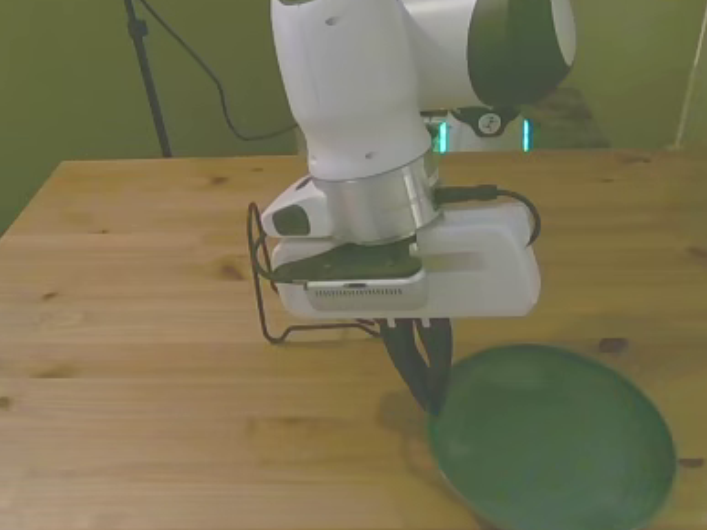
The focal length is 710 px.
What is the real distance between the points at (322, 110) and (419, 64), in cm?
8.9
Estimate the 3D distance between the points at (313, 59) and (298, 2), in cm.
3.4
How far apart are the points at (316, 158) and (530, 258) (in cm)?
16.1
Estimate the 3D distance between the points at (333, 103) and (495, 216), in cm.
13.1
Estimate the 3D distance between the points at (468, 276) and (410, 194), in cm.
7.3
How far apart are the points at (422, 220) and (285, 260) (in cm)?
12.0
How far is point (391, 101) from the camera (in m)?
0.442
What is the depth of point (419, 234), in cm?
48.5
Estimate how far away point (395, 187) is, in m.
0.457
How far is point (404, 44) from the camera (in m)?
0.447
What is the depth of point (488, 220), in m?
0.465
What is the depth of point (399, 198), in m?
0.461
